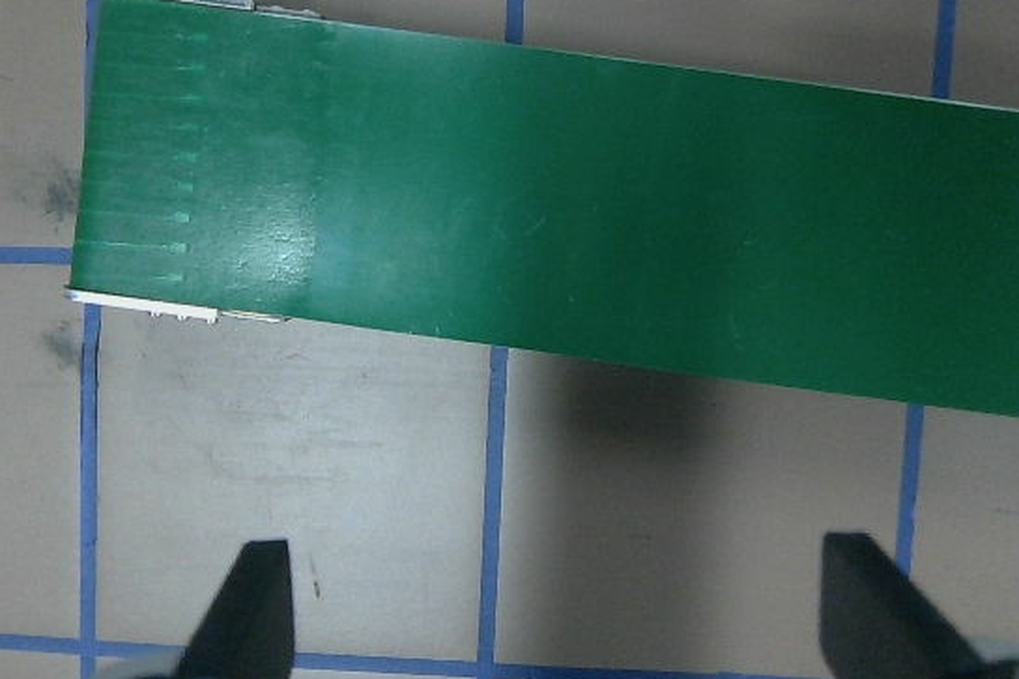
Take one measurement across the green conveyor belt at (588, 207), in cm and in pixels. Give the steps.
Actual size ≈ 14.8 cm
Edge pixels: (569, 355), (608, 58)
Size in pixels = √((608 - 569)² + (355 - 58)²) = 300 px
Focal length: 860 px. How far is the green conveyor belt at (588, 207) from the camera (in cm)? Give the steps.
Distance = focal length · actual size / size in pixels = 860 · 14.8 / 300 = 42.4 cm
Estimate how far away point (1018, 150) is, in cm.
42.5
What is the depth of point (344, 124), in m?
0.428
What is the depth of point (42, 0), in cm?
50.1
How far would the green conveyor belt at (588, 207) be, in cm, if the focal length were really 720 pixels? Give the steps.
Distance = focal length · actual size / size in pixels = 720 · 14.8 / 300 = 35.5 cm
